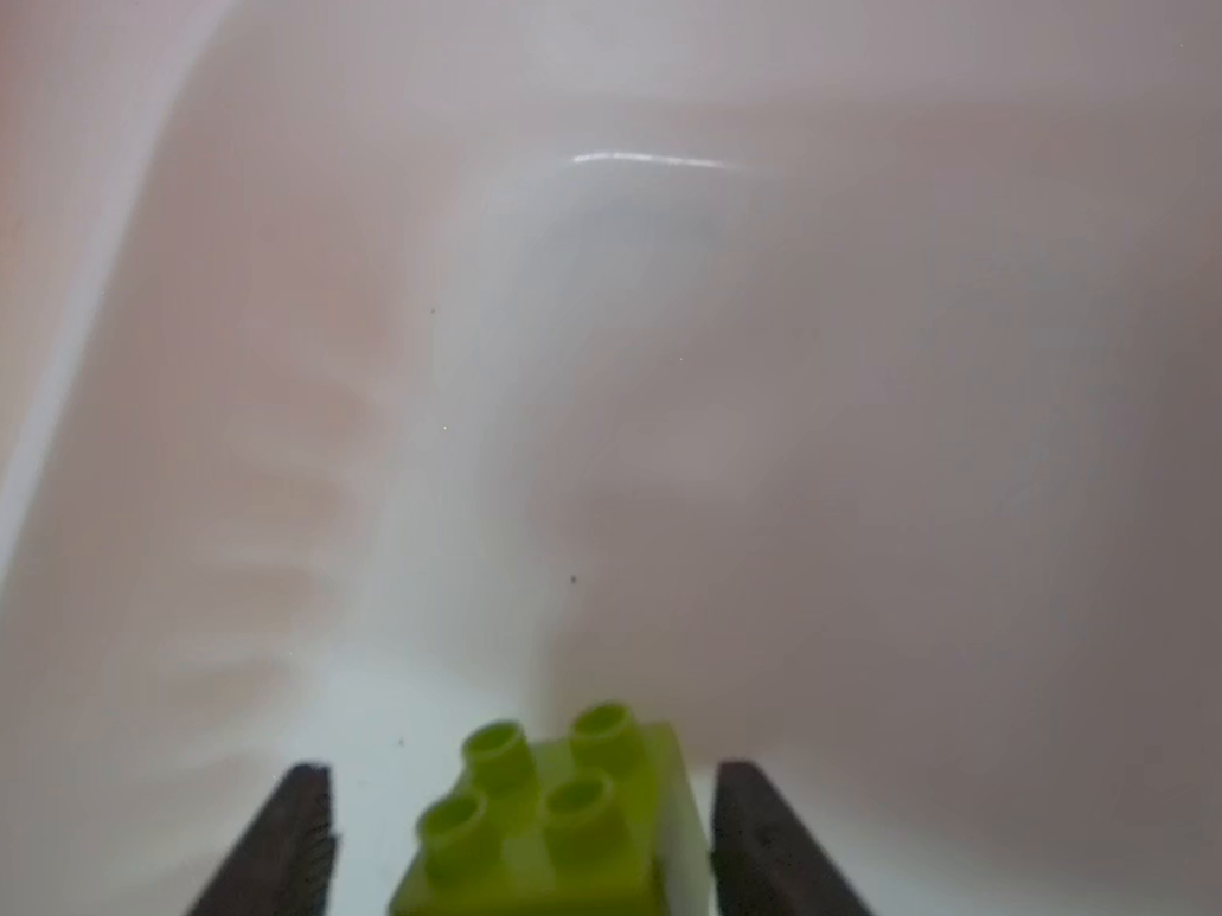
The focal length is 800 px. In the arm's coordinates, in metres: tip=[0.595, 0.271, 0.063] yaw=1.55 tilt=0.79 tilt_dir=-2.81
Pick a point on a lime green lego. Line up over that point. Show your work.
Lime green lego: pixel (551, 897)
Going straight down, the gripper lands at: (502, 808)
Gap right in the image ≈ 0.008 m
Gap up in the image ≈ -0.006 m
Image right, in the arm's axes = (cos(yaw), sin(yaw)) = (cos(1.55), sin(1.55)) = (0.021, 1.000)
Image up, in the arm's axes = (-sin(yaw), cos(yaw)) = (-1.000, 0.021)
Move = gap right × image right + gap up × image up = 0.008 × (0.021, 1.000) + (-0.006) × (-1.000, 0.021) = (0.006, 0.008) m
Target = tip + move = (0.595, 0.271) + (0.006, 0.008) = (0.601, 0.279) m
Length of the move = √(0.006² + 0.008²) = 0.010 m
Already lined up (within 0.02 m)? 0.010 < 0.02, so yes
